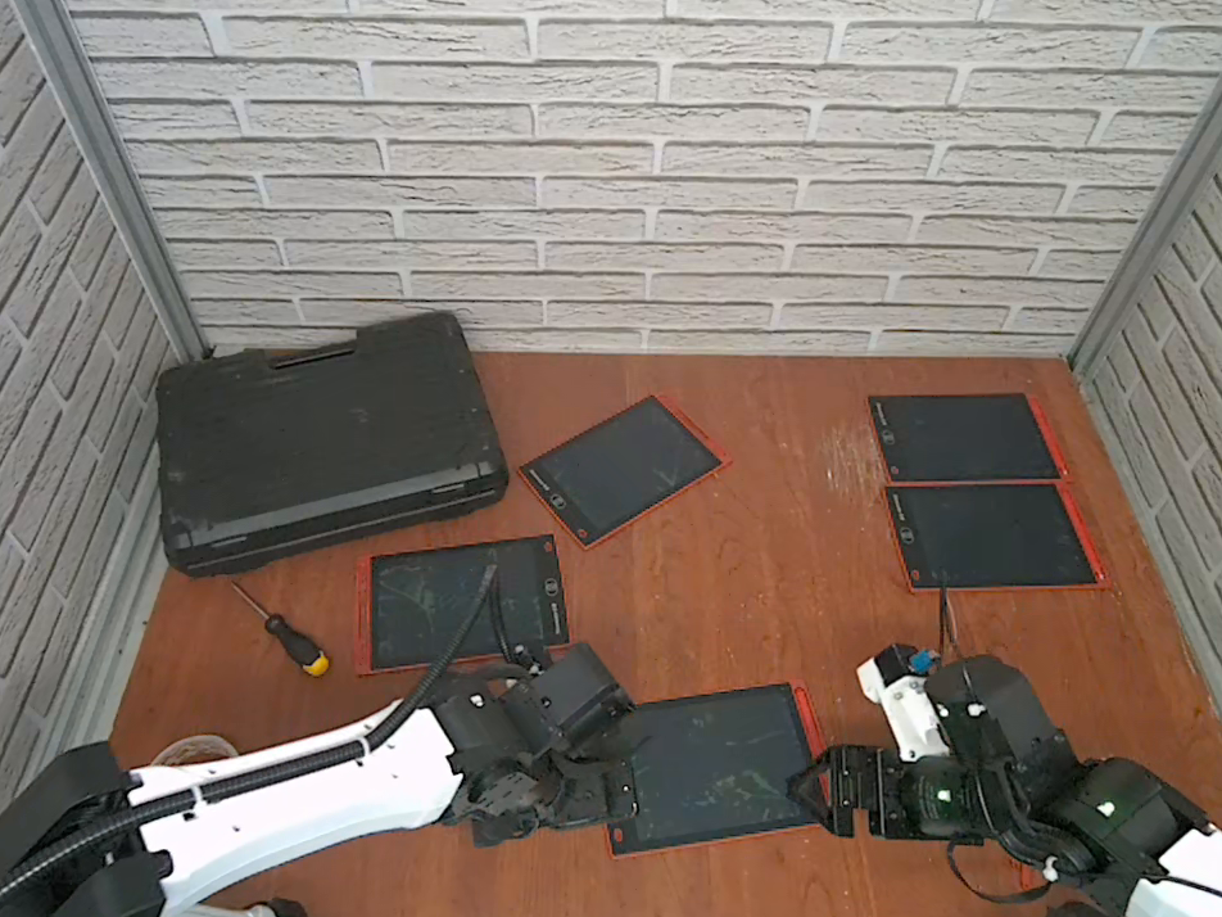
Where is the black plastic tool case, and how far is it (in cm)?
(375, 434), 105.7 cm
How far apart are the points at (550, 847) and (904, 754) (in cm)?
33.2
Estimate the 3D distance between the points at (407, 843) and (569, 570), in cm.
31.8
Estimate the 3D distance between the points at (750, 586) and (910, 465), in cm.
26.7
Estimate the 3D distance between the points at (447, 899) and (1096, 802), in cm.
53.2
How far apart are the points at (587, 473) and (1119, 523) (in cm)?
61.7
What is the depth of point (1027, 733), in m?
0.616
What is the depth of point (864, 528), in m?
1.066
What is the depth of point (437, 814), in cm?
56.3
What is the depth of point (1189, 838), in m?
0.548
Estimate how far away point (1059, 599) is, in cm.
101.2
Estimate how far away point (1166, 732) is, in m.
0.920
